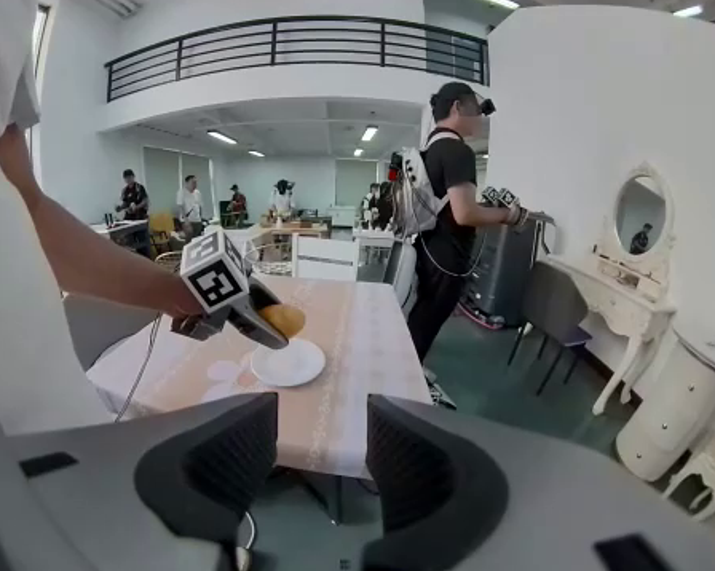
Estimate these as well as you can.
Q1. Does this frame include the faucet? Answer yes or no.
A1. No.

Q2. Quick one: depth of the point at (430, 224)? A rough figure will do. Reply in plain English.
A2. The z-distance from the camera to the point at (430, 224) is 1.05 meters.

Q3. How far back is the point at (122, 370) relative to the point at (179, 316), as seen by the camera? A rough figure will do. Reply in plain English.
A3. The front-to-back separation from the point at (179, 316) back to the point at (122, 370) is 0.06 meters.

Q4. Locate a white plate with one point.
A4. (291, 362)

